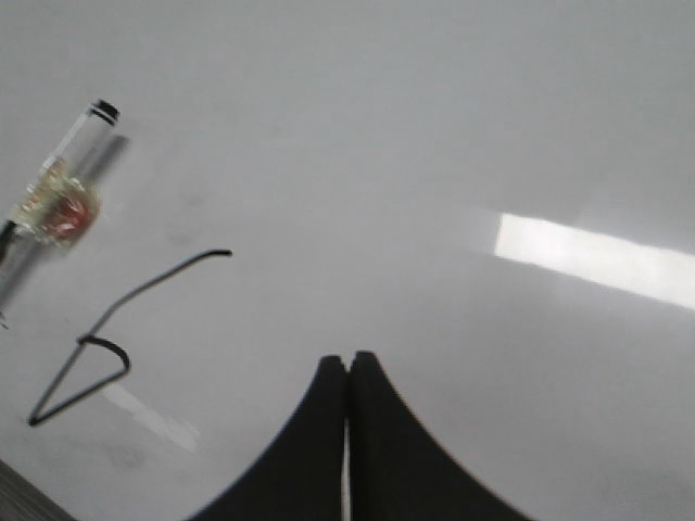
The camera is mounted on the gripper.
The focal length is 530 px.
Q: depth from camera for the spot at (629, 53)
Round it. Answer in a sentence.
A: The camera's distance to the spot at (629, 53) comes out to 24 cm.
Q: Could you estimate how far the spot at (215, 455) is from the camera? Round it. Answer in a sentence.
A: The camera's distance to the spot at (215, 455) comes out to 23 cm.
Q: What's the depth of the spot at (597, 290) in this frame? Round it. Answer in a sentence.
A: From the look of it, the spot at (597, 290) is 21 cm from the camera.
